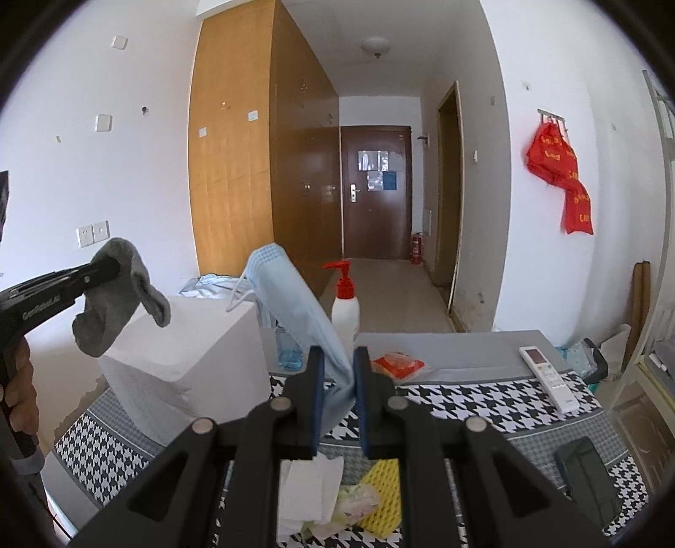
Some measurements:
Can you measure the surface at <367, 242> to the surface at <378, 270>? [metres]
about 0.64 metres
Can you measure the surface at <390, 232> to the surface at <383, 362>? [metres]
about 3.55 metres
Can you measure the surface at <241, 404> to the surface at <260, 136>? [metres]
about 1.39 metres
Estimate the distance from the camera to the surface at <390, 232>. [metres]
about 3.77 metres
Could you estimate how far the surface at <241, 404> is from the camera? [metres]
about 0.28 metres
